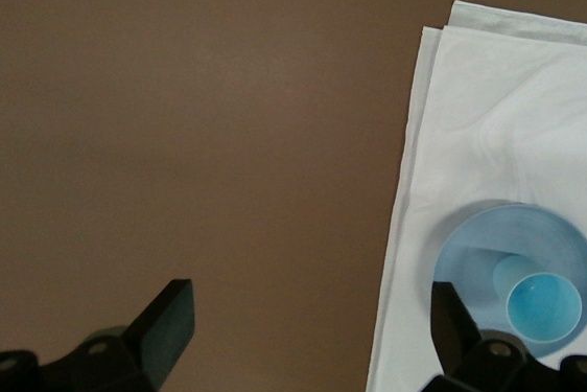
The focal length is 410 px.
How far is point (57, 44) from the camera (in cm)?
52.8
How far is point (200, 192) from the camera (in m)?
0.532
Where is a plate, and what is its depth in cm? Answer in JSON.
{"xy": [475, 246], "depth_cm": 50.3}
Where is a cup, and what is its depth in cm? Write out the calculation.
Location: (543, 303)
Endpoints: (516, 332), (548, 272)
Size in the image = √((548 - 516)² + (332 - 272)²) = 68 px
Real size ≈ 7.4 cm
Distance = focal length · real size / size in the image = 410 · 7.4 / 68 = 44.6 cm
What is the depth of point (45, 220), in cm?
55.2
